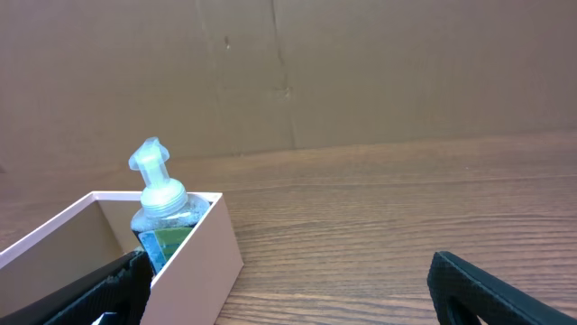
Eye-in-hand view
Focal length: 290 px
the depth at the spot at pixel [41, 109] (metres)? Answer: 0.690 m
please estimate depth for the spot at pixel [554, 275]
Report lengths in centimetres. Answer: 28.2 cm
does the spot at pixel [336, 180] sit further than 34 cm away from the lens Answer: Yes
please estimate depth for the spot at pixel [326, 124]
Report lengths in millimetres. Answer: 606 mm
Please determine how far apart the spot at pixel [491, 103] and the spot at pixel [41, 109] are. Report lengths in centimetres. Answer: 97.9 cm
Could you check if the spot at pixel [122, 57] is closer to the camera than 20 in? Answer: No
